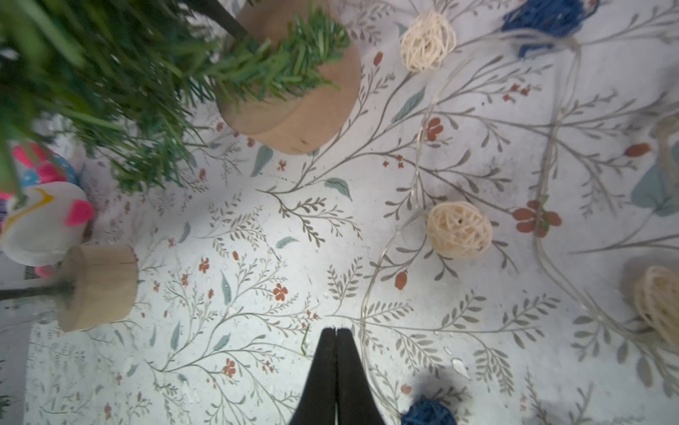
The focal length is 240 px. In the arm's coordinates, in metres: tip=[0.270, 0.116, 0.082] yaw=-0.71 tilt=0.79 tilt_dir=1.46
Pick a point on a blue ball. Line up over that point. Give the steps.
Blue ball: pixel (428, 412)
Where the gripper would land: (392, 306)
Offset right in the image ≈ 0.022 m
Offset up in the image ≈ -0.048 m
Image right, in the arm's axes = (cos(yaw), sin(yaw)) = (cos(-0.71), sin(-0.71)) = (0.758, -0.652)
Image up, in the arm's axes = (-sin(yaw), cos(yaw)) = (0.652, 0.758)
Move = offset right · image right + offset up · image up = 0.022 · (0.758, -0.652) + (-0.048) · (0.652, 0.758) = (-0.015, -0.051) m
Target = tip + move = (0.270, 0.116) + (-0.015, -0.051) = (0.255, 0.065) m
Distance to move = √((-0.015)² + (-0.051)²) = 0.053 m
Lined up already (within 0.02 m)? 0.053 ≥ 0.02, so no
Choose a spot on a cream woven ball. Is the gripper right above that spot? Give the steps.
Cream woven ball: pixel (458, 227)
Where the gripper would land: (392, 306)
Offset right in the image ≈ 0.045 m
Offset up in the image ≈ 0.045 m
Image right, in the arm's axes = (cos(yaw), sin(yaw)) = (cos(-0.71), sin(-0.71)) = (0.758, -0.652)
Image up, in the arm's axes = (-sin(yaw), cos(yaw)) = (0.652, 0.758)
Move = offset right · image right + offset up · image up = 0.045 · (0.758, -0.652) + 0.045 · (0.652, 0.758) = (0.063, 0.005) m
Target = tip + move = (0.270, 0.116) + (0.063, 0.005) = (0.333, 0.121) m
Distance to move = √(0.063² + 0.005²) = 0.063 m
Lined up (within 0.02 m)? 0.063 ≥ 0.02, so no
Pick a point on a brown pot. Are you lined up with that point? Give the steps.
Brown pot: pixel (293, 126)
Where the gripper would land: (392, 306)
Offset right in the image ≈ -0.052 m
Offset up in the image ≈ 0.112 m
Image right, in the arm's axes = (cos(yaw), sin(yaw)) = (cos(-0.71), sin(-0.71)) = (0.758, -0.652)
Image up, in the arm's axes = (-sin(yaw), cos(yaw)) = (0.652, 0.758)
Move = offset right · image right + offset up · image up = -0.052 · (0.758, -0.652) + 0.112 · (0.652, 0.758) = (0.034, 0.119) m
Target = tip + move = (0.270, 0.116) + (0.034, 0.119) = (0.304, 0.235) m
Distance to move = √(0.034² + 0.119²) = 0.124 m
Lined up (within 0.02 m)? 0.124 ≥ 0.02, so no
